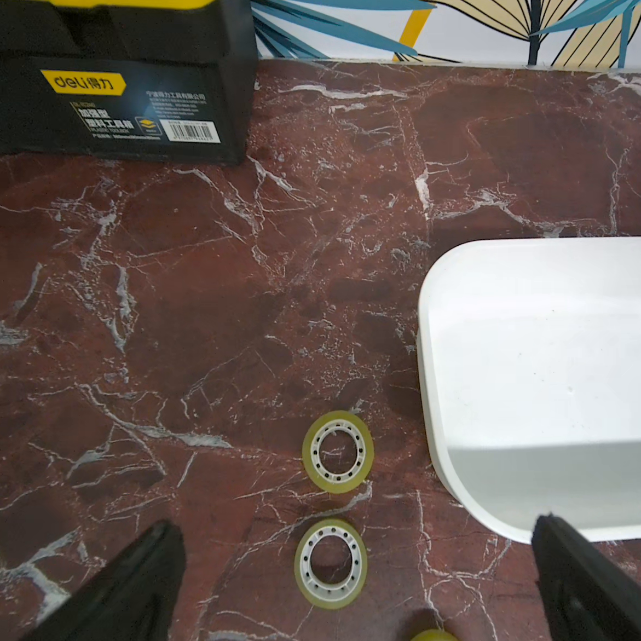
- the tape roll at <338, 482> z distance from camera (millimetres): 230
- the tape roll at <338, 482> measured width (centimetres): 4.6
